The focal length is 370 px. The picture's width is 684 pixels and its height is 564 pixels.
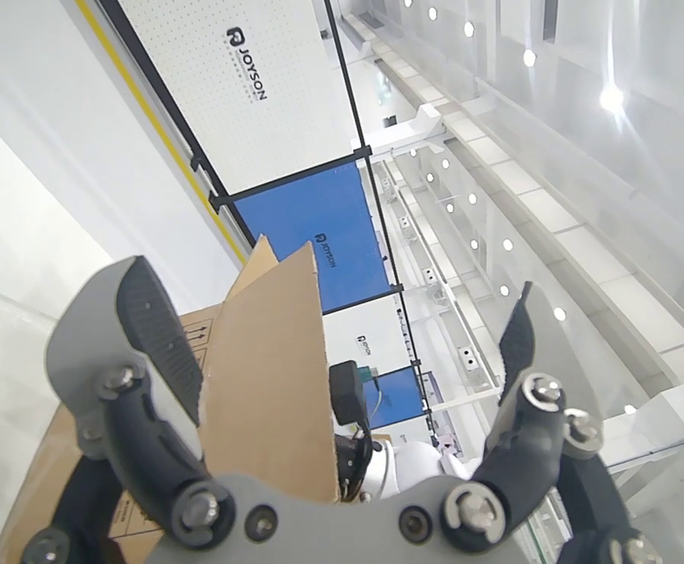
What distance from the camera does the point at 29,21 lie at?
3.995ft

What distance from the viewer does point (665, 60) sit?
3.621 m

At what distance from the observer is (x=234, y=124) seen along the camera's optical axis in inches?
85.36

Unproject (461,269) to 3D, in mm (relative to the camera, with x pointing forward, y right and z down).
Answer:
(7515, 2459, -253)

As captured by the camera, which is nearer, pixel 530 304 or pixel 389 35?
pixel 530 304

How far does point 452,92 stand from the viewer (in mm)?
7062

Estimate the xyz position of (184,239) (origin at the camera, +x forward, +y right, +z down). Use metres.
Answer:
(1.954, -0.854, -0.233)

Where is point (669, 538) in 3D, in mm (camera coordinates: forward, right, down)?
(4501, 4285, 3390)

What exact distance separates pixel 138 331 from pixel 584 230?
6.419 m

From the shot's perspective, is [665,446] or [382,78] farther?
[382,78]

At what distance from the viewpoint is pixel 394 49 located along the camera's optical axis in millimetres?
7970

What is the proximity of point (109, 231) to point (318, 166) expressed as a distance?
55.61 inches

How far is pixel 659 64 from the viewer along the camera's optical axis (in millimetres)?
3697

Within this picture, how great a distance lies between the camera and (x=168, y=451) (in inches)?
2.83

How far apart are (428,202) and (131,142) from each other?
7060 millimetres

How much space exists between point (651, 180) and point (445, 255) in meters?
3.785

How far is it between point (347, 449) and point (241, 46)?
2.158 meters

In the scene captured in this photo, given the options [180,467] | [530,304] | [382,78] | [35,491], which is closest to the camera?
[180,467]

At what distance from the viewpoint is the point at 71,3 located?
1481mm

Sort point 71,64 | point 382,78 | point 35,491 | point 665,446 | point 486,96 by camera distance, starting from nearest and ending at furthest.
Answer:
point 35,491, point 71,64, point 665,446, point 486,96, point 382,78

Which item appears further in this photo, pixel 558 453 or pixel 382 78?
pixel 382 78

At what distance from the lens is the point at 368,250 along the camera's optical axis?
117.94 inches

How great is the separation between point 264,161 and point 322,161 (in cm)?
38.4
